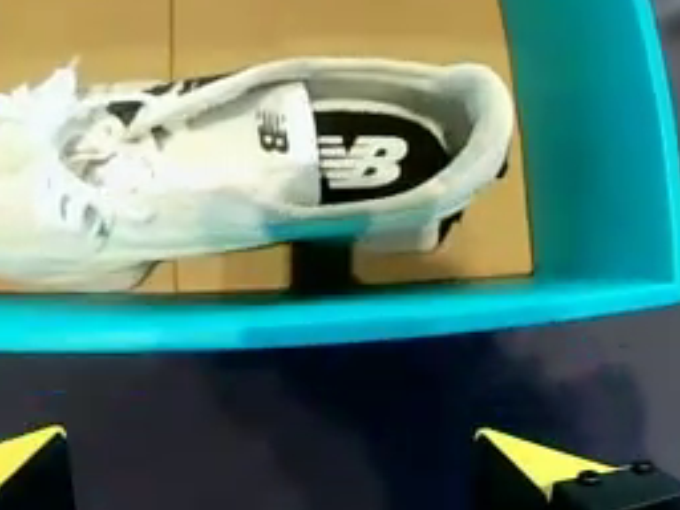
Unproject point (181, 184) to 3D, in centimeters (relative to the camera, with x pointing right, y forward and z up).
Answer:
(-5.9, 20.4, 2.7)

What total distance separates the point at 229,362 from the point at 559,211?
0.670ft

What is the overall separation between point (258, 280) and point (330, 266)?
0.04 meters

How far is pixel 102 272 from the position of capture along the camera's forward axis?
9.53 inches

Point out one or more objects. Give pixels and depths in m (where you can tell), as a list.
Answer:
- grey shoe (213,152): 0.213 m
- shoebox (237,314)

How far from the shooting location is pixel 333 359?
0.32 metres

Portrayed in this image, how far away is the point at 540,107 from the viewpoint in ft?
0.99

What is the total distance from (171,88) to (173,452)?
206 millimetres

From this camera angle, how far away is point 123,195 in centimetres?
20.3

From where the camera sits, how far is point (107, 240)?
223mm

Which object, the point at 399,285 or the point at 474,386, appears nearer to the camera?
the point at 399,285

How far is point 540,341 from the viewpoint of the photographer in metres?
0.34

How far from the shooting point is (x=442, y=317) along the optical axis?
0.18 meters

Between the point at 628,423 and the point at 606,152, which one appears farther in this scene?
the point at 628,423

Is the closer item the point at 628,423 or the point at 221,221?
the point at 221,221

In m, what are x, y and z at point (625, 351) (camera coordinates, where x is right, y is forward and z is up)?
(0.198, 0.346, -0.067)

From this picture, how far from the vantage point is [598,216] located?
0.26 metres

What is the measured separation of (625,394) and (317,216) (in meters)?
0.27
